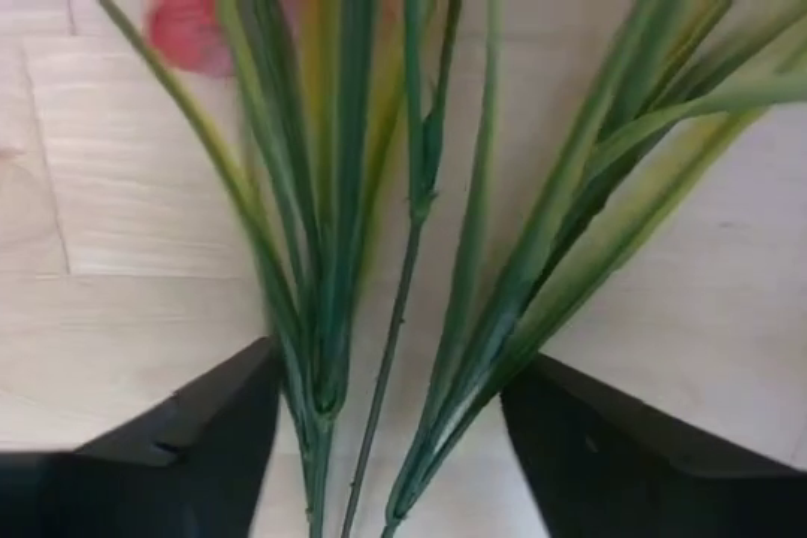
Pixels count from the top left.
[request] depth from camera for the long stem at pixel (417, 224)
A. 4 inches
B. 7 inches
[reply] A
